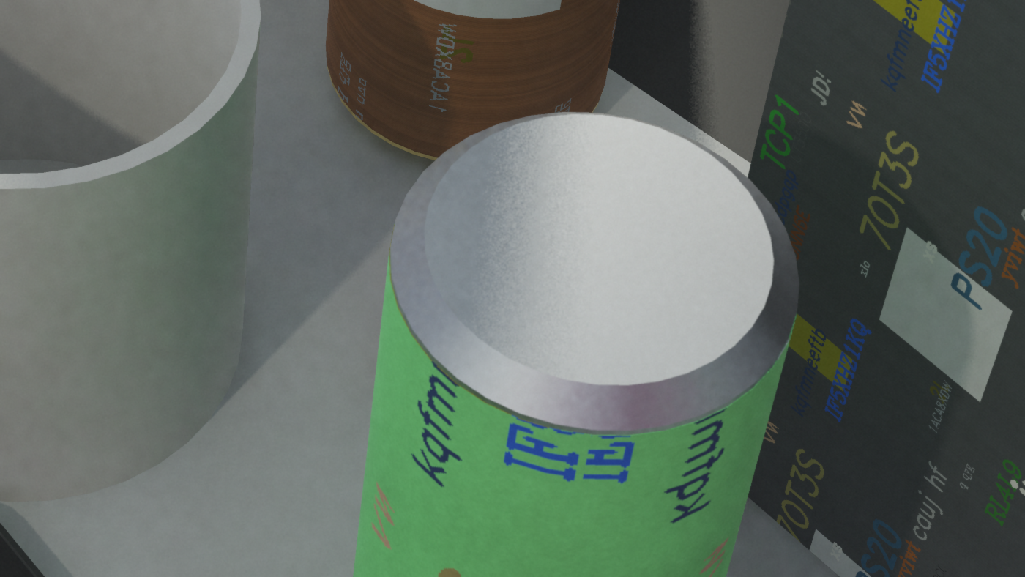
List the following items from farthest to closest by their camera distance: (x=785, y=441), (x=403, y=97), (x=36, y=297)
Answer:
1. (x=403, y=97)
2. (x=785, y=441)
3. (x=36, y=297)

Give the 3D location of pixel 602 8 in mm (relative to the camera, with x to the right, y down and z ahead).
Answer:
(16, -50, 577)

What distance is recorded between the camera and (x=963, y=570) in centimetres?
51.8

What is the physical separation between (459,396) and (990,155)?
0.10 m

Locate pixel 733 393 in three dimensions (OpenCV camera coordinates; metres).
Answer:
(0.028, 0.013, 0.404)

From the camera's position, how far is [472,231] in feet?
1.35

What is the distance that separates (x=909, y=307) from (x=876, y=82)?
0.04 m

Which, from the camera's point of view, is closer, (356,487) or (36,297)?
(36,297)

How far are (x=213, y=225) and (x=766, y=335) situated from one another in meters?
0.13

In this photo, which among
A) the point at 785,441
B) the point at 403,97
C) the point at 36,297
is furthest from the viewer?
the point at 403,97

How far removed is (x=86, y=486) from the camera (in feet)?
1.77

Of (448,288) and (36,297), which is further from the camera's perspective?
(36,297)

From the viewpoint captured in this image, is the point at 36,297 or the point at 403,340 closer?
the point at 403,340

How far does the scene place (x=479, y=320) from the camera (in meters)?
0.40

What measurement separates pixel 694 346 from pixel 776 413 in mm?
134

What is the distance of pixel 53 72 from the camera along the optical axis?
0.56 metres

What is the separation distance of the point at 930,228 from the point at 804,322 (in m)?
0.04

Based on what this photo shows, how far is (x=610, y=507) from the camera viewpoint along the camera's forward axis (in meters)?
0.41

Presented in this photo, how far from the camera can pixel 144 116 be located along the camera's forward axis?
22.29 inches

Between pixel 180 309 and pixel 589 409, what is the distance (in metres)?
0.14

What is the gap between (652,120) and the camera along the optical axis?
0.61m

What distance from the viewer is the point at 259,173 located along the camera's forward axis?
591 millimetres

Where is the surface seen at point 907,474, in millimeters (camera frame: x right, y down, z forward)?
(63, 30, 517)
